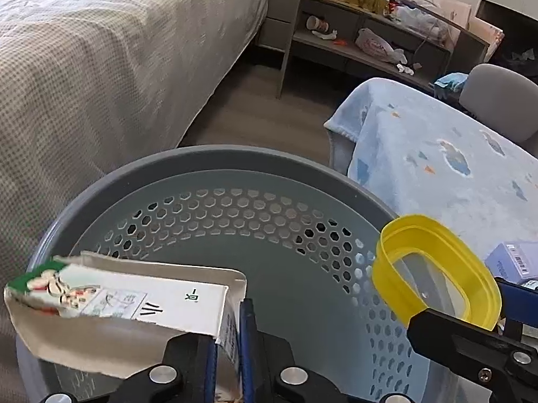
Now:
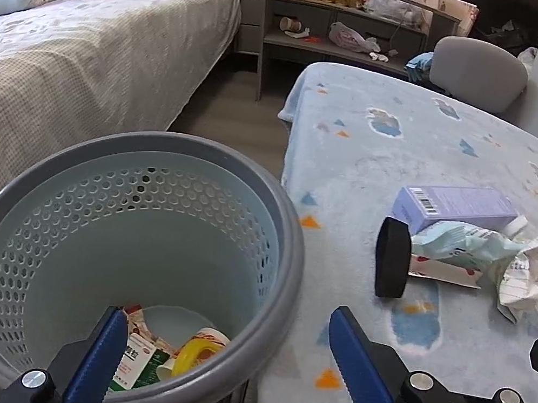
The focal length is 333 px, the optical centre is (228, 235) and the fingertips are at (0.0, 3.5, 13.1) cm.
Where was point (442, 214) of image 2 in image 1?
[530, 273]
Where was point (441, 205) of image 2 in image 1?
[528, 263]
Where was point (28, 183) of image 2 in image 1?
[104, 198]
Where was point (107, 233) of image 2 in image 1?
[181, 258]
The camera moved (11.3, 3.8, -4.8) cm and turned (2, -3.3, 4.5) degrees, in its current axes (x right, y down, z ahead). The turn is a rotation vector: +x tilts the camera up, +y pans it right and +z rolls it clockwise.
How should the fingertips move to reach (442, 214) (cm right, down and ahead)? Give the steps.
In image 1: (530, 273)
Lens distortion: too large to triangulate
Depth by eye ≈ 24.4 cm
Right of the camera ≈ 18.5 cm
Down from the camera ≈ -1.8 cm
From the fingertips = (right, down, depth) - fingertips = (18.5, -1.8, 24.4) - (0.0, 3.5, 13.1) = (18.5, -5.3, 11.3) cm
Between the fingers? no
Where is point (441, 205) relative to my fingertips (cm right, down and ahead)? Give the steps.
In image 1: (528, 263)
Lens distortion: too large to triangulate
Depth by eye ≈ 25.3 cm
Right of the camera ≈ 19.0 cm
Down from the camera ≈ -2.7 cm
From the fingertips = (right, down, depth) - fingertips = (19.0, -2.7, 25.3) - (0.0, 3.5, 13.1) = (19.0, -6.2, 12.2) cm
Between the fingers? no
